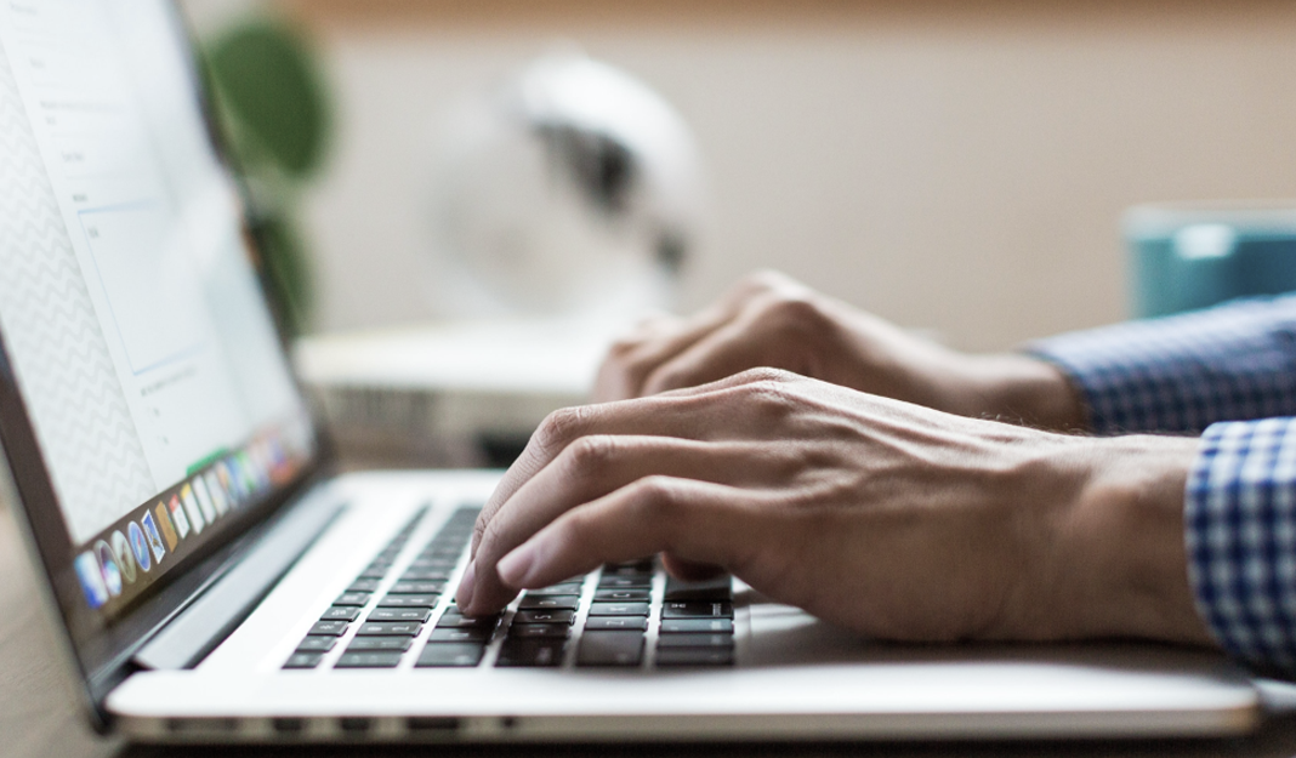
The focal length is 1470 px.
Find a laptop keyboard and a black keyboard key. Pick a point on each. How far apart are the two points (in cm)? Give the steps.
Laptop keyboard: pixel (526, 625), depth ≈ 33.3 cm
Black keyboard key: pixel (694, 657), depth ≈ 31.1 cm
Offset across the image ≈ 3.8 cm
Depth offset = 33.3 − 31.1 = 2.2 cm
Distance = √(offset across the image² + depth offset²) = √(3.8² + 2.2²) = 4.4 cm
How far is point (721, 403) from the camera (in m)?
0.356
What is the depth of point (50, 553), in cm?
30.3
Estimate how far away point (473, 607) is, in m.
0.336
